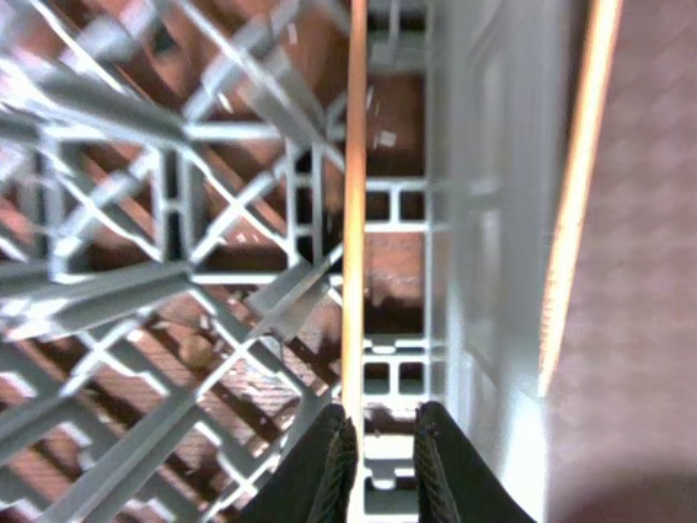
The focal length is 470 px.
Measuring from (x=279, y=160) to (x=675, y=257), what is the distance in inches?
6.43

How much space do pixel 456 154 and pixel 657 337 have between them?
0.125 metres

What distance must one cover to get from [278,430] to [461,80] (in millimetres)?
147

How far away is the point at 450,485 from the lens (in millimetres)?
61

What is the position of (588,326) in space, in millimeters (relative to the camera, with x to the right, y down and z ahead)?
(100, 27, 189)

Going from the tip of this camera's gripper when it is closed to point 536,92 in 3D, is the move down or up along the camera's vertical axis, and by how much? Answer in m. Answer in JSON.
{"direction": "up", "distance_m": 0.067}

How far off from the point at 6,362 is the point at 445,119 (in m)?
0.186

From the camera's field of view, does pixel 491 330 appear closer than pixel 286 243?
Yes

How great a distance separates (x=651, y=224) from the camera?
183 millimetres

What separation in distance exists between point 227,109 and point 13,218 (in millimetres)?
93

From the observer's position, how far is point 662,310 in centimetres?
18.6

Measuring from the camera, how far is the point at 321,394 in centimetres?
19.0

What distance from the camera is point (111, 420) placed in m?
0.202

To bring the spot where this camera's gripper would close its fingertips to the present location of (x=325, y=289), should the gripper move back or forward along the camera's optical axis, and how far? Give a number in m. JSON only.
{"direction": "forward", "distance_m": 0.085}

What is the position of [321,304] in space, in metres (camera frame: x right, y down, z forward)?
(-0.010, 0.017, 0.187)

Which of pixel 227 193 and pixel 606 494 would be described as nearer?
pixel 227 193

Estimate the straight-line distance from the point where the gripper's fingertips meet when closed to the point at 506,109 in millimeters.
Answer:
73

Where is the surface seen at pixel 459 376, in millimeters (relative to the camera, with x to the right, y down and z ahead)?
(33, 34, 138)

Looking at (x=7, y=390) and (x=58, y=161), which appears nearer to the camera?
(x=58, y=161)

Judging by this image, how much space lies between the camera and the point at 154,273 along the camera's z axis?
0.170 metres

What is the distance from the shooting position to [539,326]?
9.6cm

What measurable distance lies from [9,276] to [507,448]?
186mm

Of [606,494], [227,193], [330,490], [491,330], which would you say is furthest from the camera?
[606,494]

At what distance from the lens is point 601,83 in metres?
0.178

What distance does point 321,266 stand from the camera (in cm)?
17.7

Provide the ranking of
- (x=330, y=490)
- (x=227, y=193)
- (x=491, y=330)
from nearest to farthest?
(x=330, y=490)
(x=491, y=330)
(x=227, y=193)

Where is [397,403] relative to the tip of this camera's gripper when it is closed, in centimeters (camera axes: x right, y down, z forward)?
(1.4, 2.1, 8.8)
